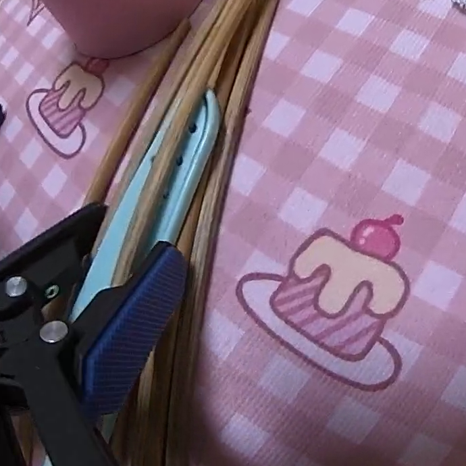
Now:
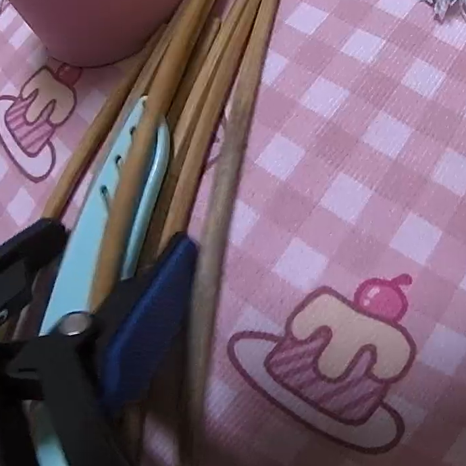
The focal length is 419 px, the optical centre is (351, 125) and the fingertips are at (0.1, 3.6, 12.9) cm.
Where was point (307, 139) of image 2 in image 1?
[307, 101]
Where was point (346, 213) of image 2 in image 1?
[342, 161]
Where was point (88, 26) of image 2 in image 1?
[113, 22]
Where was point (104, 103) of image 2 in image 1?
[133, 88]
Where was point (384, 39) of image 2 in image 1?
[374, 15]
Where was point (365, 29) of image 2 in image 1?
[357, 7]
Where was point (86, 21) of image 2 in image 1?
[111, 19]
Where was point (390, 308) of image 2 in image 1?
[383, 246]
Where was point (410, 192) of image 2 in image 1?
[399, 140]
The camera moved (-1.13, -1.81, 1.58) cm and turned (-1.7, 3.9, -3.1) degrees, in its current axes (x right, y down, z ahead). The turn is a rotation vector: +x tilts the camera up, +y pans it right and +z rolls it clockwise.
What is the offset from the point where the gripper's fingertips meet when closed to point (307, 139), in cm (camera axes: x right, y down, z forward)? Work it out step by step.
Match in image 1: (307, 101)
Lens distortion: small
Without the rotation = (307, 101) rotated by (1.7, -3.9, 3.1) degrees = (280, 85)
Disparity in y = 85 - 139 = -54 px
Pixels from centre = 85 - 125 = -40 px
Depth = (focal length * move down - pixels from centre * move ahead) / disparity = (419 * (-1.81) - (-40) * 1.58) / (-54) = (-758.39 - (-63.2)) / (-54) = -695.19 / (-54) = 12.9 cm
Right of the camera = (x - centre x) * depth / focal length = (307 - 351) * 12.9 / 419 = -1.4 cm
Down from the camera = (y - centre y) * depth / focal length = (139 - 125) * 12.9 / 419 = 0.4 cm
Offset = (right, down, depth) - fingertips = (-1.4, 0.4, 12.9) - (0.1, 3.6, 12.9) = (-1.5, -3.2, 0.0) cm
Between the fingers? no
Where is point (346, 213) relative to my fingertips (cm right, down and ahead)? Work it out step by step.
Match in image 1: (342, 161)
Lens distortion: small
Without the rotation = (342, 161) rotated by (1.7, -3.9, 3.1) degrees = (312, 147)
Disparity in y = 147 - 213 = -66 px
Pixels from centre = 147 - 125 = 22 px
Depth = (focal length * move down - pixels from centre * move ahead) / disparity = (419 * (-1.81) - 22 * 1.58) / (-66) = (-758.39 - 34.76) / (-66) = -793.15 / (-66) = 12.0 cm
Right of the camera = (x - centre x) * depth / focal length = (346 - 351) * 12.0 / 419 = -0.1 cm
Down from the camera = (y - centre y) * depth / focal length = (213 - 125) * 12.0 / 419 = 2.5 cm
Offset = (right, down, depth) - fingertips = (-0.1, 2.5, 12.0) - (0.1, 3.6, 12.9) = (-0.2, -1.1, -0.9) cm
Between the fingers? maybe
